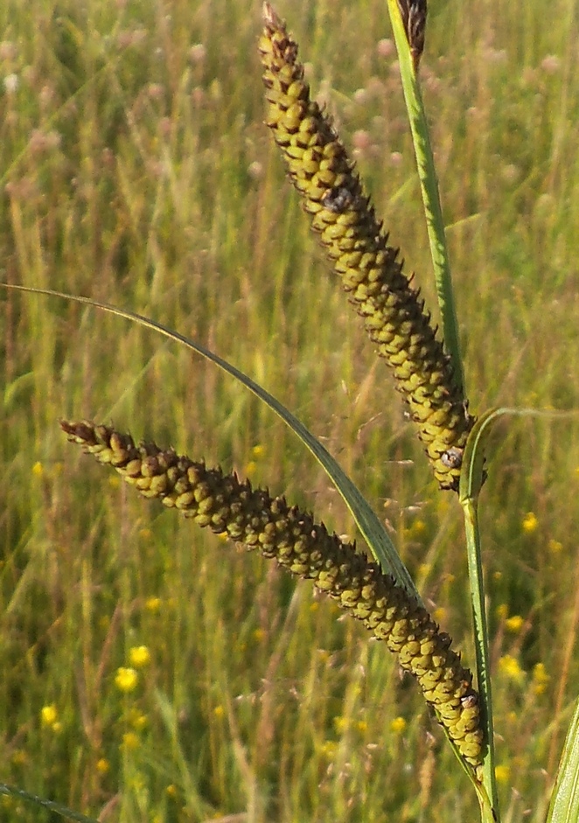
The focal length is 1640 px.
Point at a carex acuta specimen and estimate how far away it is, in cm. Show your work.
Position in the image: (364, 254)
Opposite edges: (266, 3), (455, 489)
Span in the image = sqrt((455 - 266)**2 + (489 - 3)**2) = 521 px
True span ~ 4.4 cm
Distance = focal length * true span / span in the image = 1640 * 4.4 / 521 = 13.9 cm
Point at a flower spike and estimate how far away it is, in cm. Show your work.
Position in the image: (302, 561)
Opposite edges: (64, 421), (477, 697)
Span in the image = sqrt((477 - 64)**2 + (697 - 421)**2) = 497 px
True span ~ 4.4 cm
Distance = focal length * true span / span in the image = 1640 * 4.4 / 497 = 14.5 cm
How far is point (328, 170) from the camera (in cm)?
13.6
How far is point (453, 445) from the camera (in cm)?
14.7
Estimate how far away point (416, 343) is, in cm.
14.2
